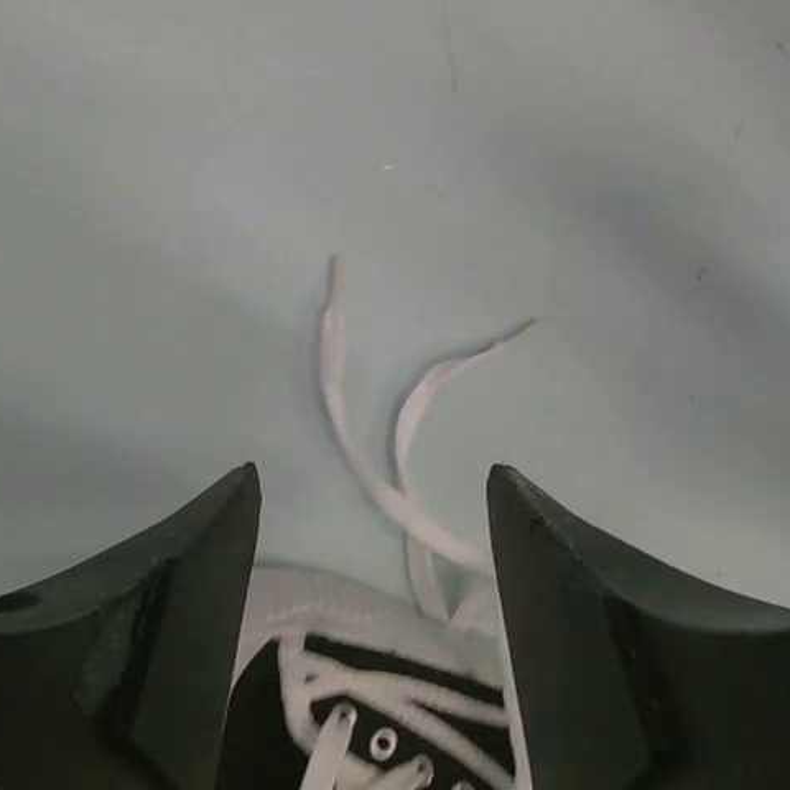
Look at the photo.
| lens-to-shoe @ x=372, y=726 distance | 20.8 centimetres |
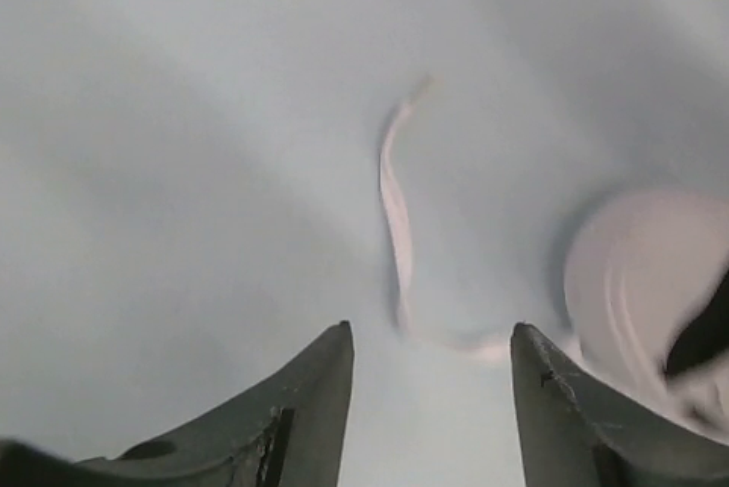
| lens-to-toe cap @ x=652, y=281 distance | 22.6 centimetres |
